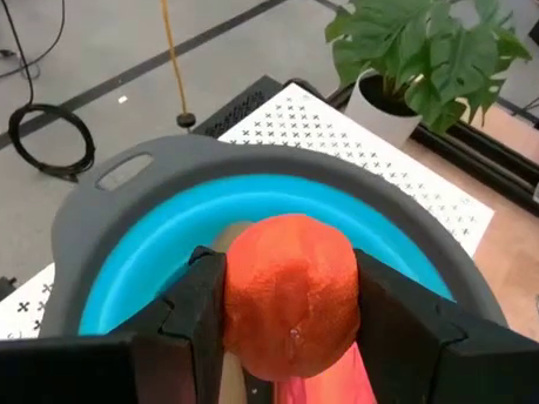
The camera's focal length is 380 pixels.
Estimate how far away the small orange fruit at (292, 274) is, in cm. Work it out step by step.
True span ≈ 3.9 cm
Edge pixels: (292, 215), (292, 377)
Apparent span = 377 − 215 = 162 px
Depth = focal length × true span / apparent span = 380 × 3.9 / 162 = 9.1 cm
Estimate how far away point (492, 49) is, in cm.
34.5
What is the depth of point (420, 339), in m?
0.065
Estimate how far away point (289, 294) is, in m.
0.087
